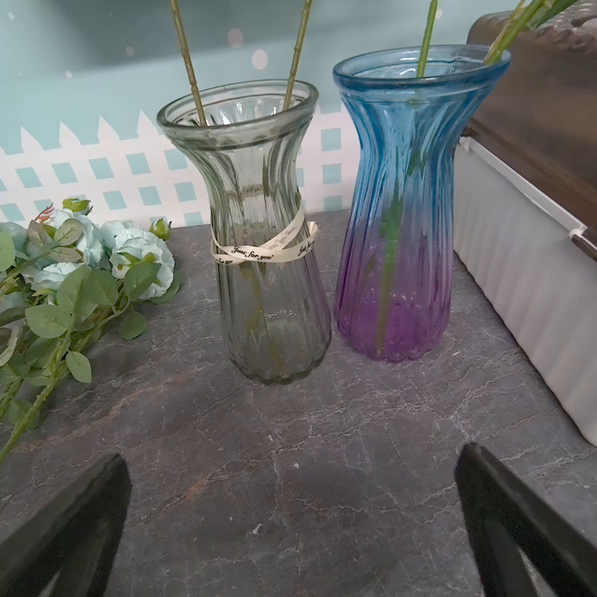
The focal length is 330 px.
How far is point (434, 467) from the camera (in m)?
0.25
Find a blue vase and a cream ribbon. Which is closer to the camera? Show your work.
Blue vase: at (409, 113), depth ≈ 18.8 cm
Cream ribbon: at (272, 251), depth ≈ 23.2 cm
Depths: 18.8 < 23.2
Closer to the camera: blue vase
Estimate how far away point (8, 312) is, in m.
0.35
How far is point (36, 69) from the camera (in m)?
0.45
